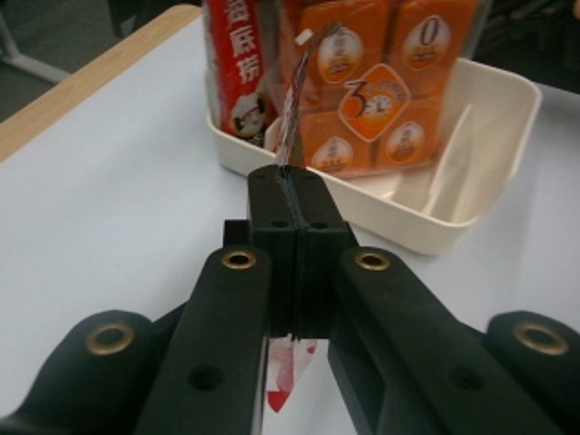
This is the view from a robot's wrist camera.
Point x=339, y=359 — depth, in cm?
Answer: ~8 cm
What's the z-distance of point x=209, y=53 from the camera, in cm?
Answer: ~27 cm
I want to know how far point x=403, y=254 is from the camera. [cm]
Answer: ~32 cm
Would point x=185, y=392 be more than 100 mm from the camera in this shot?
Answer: no
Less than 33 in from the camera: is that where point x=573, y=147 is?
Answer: yes
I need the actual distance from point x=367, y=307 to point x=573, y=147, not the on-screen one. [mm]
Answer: ~451 mm
